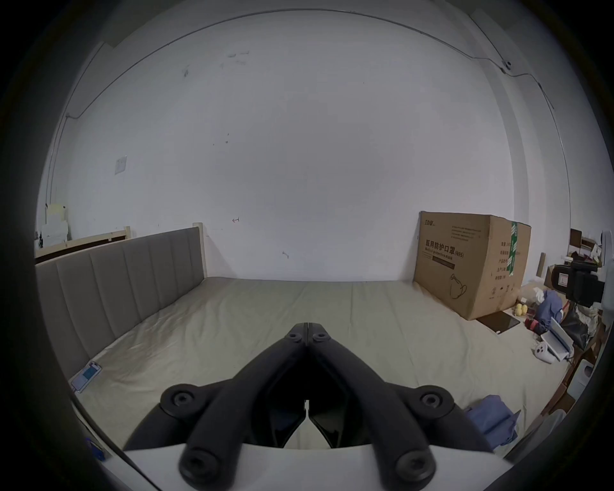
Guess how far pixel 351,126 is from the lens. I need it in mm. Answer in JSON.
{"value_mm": 1004}

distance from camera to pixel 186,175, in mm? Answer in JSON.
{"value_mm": 1063}

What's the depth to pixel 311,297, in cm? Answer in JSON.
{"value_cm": 93.6}

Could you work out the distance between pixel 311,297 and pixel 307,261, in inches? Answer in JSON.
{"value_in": 11.5}

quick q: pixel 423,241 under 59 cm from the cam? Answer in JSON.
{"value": false}

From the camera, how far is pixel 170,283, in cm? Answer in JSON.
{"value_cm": 76.2}

